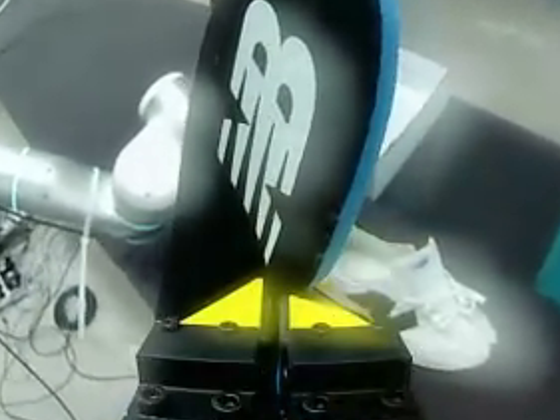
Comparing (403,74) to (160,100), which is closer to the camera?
(160,100)

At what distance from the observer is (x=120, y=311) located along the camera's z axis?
152.1 centimetres

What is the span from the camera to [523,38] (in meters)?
2.064

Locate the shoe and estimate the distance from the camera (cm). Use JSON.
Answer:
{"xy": [427, 291], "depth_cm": 50.9}

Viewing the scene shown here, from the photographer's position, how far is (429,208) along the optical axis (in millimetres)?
683

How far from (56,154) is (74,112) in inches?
5.69

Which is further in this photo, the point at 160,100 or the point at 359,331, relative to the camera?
the point at 160,100

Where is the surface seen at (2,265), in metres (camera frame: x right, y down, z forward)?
(-1.252, 0.315, 1.622)

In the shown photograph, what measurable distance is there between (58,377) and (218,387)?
1658mm

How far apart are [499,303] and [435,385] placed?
6.19 inches

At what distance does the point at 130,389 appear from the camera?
1.342 m

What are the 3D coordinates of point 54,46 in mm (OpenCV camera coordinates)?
(-789, -532, 1229)

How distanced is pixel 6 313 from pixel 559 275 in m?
1.922

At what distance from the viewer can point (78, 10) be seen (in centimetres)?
137.4

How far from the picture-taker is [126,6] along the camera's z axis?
1.309m

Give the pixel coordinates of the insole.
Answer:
(278, 112)

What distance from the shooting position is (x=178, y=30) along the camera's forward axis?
1.134 metres

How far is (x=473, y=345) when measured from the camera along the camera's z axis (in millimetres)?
485

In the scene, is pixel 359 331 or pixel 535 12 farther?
pixel 535 12
